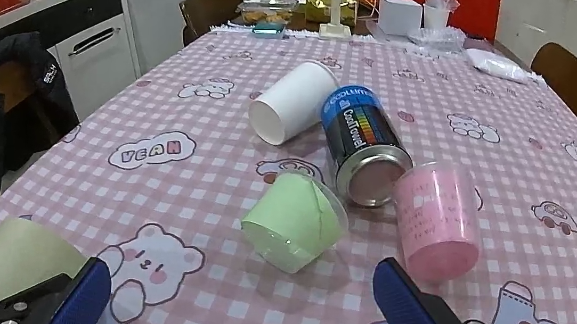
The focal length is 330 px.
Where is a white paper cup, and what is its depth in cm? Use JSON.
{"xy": [287, 106], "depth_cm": 32.1}
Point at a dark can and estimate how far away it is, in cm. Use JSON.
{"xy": [370, 157], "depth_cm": 23.5}
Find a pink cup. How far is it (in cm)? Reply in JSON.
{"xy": [435, 195], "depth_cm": 19.6}
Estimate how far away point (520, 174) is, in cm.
28.2
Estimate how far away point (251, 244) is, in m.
0.249
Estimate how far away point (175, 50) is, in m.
1.421
